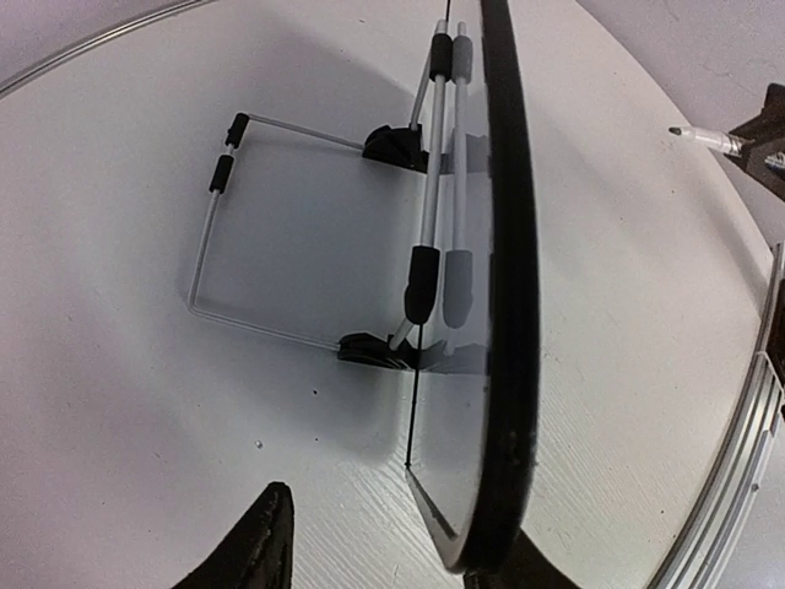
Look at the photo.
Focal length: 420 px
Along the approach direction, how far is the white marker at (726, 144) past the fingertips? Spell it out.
One hundred two millimetres
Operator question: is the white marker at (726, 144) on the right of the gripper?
Yes
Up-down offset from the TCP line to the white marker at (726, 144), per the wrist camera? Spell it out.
Eighty-seven millimetres up
